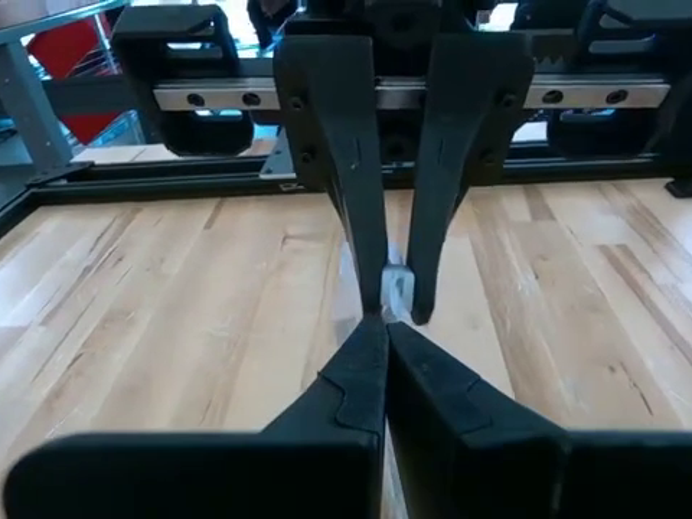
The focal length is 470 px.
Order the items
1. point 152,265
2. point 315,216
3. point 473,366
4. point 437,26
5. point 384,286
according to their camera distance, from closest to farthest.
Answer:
point 384,286
point 437,26
point 473,366
point 152,265
point 315,216

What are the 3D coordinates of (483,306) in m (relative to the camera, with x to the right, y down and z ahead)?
(0.105, 0.036, 0.356)

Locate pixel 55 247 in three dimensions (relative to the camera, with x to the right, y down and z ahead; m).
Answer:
(-0.303, -0.013, 0.483)

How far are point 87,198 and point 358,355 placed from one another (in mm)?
578

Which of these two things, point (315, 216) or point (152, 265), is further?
point (315, 216)

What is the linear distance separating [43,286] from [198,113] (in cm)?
34.2

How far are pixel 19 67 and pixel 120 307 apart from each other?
3.028 ft

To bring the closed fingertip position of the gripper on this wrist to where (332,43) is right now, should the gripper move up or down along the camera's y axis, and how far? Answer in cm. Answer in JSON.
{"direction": "up", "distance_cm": 8.1}

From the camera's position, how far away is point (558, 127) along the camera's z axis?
0.17 metres

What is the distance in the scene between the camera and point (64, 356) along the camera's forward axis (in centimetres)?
34.7

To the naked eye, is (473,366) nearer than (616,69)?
No

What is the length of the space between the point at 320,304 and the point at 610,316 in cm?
21.5

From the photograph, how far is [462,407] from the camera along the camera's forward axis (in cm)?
6.5

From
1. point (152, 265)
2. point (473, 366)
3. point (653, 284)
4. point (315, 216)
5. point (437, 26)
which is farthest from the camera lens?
point (315, 216)

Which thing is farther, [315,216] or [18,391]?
[315,216]

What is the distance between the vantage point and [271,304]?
0.38 m

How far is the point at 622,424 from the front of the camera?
10.36 inches

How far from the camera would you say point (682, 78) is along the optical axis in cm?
14.5

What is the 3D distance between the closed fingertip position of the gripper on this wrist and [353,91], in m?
0.07

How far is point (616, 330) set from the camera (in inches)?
12.71

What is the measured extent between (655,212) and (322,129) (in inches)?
16.96

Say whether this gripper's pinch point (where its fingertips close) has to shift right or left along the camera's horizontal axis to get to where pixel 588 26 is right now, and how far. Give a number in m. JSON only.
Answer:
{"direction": "right", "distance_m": 0.064}

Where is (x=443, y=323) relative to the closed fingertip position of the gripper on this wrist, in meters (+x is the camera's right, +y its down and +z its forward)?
(0.062, 0.027, 0.235)

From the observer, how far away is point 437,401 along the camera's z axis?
67mm

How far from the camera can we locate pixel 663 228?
0.42 m

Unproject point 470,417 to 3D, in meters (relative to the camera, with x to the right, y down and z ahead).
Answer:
(0.017, 0.021, 0.062)

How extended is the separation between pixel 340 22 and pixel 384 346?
0.11 meters
